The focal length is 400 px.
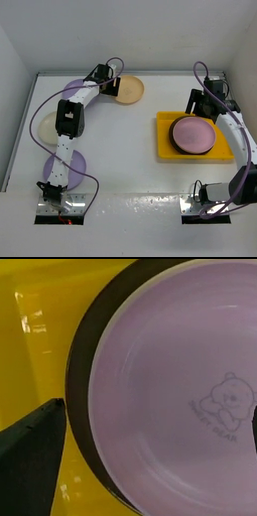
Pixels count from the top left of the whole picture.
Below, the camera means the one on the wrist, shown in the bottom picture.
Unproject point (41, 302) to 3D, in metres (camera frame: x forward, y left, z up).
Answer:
(0.329, 0.071, 0.070)

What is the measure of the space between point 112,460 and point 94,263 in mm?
145

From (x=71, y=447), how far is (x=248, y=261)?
0.212m

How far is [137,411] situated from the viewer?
29.8 cm

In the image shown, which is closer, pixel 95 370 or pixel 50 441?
pixel 50 441

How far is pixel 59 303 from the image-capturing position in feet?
1.070

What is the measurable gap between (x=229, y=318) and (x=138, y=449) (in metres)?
0.119

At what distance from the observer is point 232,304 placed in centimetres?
26.1

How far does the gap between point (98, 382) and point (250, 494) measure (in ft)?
0.453

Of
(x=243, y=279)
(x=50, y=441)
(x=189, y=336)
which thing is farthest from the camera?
(x=189, y=336)

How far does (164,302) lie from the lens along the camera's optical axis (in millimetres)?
267

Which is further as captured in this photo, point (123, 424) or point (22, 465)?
point (123, 424)

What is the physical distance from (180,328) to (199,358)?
0.025m

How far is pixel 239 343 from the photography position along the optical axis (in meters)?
0.271

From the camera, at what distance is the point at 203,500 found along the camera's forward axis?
0.298 m

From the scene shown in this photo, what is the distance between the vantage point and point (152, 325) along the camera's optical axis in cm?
28.0

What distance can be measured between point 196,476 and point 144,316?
12.6cm

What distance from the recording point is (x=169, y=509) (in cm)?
29.5

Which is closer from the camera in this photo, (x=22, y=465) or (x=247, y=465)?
(x=22, y=465)

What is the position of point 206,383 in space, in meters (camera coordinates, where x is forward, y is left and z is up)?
(0.284, -0.057, 0.003)

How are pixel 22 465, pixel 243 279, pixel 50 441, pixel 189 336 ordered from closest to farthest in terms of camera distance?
pixel 22 465 < pixel 50 441 < pixel 243 279 < pixel 189 336

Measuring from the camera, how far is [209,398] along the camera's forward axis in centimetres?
28.6

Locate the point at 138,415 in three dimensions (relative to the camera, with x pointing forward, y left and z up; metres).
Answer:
(0.299, -0.008, -0.021)
